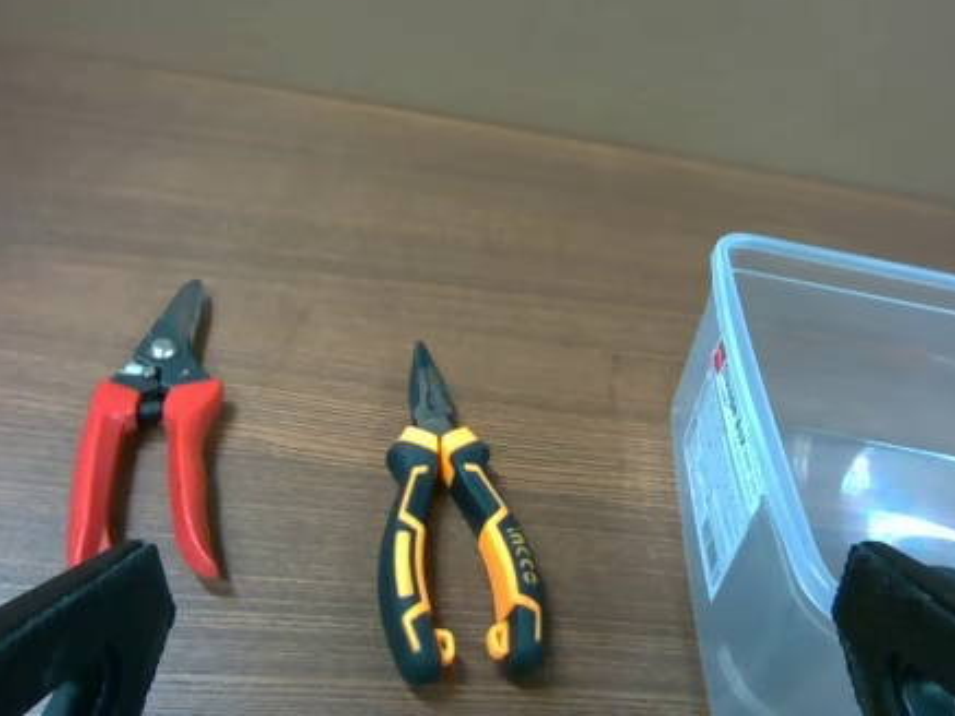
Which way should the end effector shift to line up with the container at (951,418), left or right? right
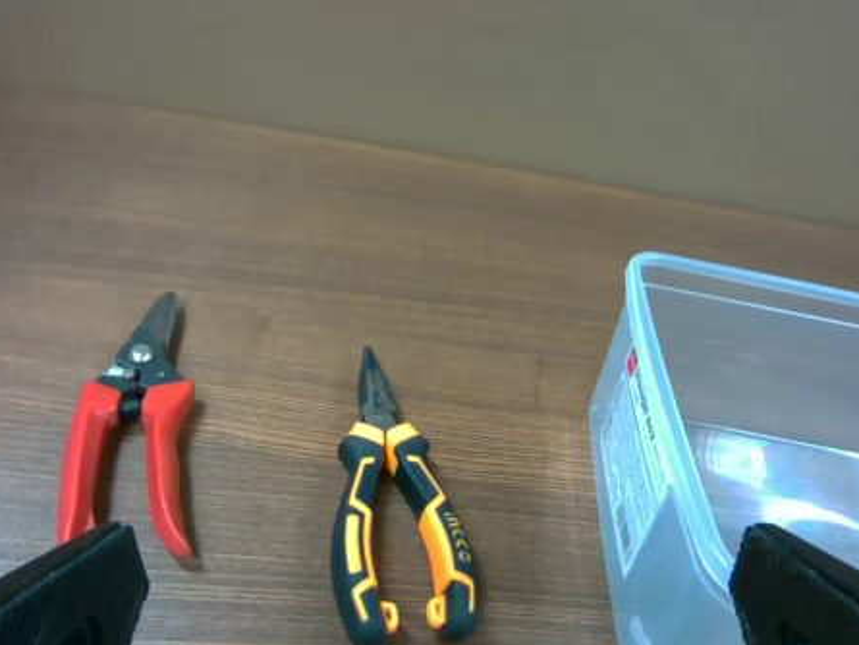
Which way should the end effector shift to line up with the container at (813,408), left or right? right
